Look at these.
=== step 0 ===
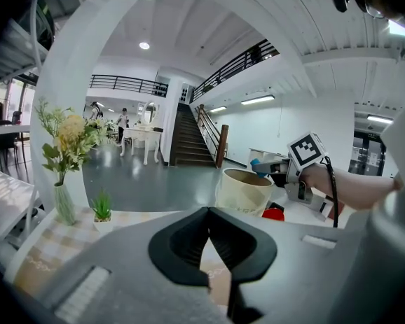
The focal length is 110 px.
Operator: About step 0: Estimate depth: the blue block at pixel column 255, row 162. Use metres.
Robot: 0.30 m
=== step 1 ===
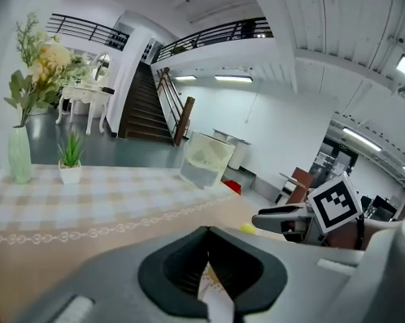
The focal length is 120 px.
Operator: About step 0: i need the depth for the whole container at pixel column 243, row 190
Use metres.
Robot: 0.27 m
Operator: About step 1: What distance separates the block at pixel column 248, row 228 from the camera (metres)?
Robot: 0.27 m
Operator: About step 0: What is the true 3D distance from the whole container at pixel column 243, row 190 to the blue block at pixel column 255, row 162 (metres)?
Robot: 0.10 m
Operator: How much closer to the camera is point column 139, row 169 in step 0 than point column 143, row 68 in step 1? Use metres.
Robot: 2.15 m
